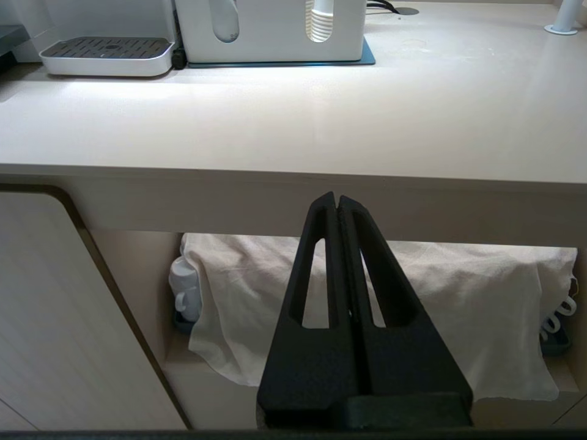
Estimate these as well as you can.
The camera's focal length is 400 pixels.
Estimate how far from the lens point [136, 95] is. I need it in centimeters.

56.2

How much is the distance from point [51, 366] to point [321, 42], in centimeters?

76.7

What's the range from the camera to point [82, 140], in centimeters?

47.0

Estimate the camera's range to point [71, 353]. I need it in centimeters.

72.6

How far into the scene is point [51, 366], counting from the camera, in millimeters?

769

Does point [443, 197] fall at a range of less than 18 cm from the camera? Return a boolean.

false

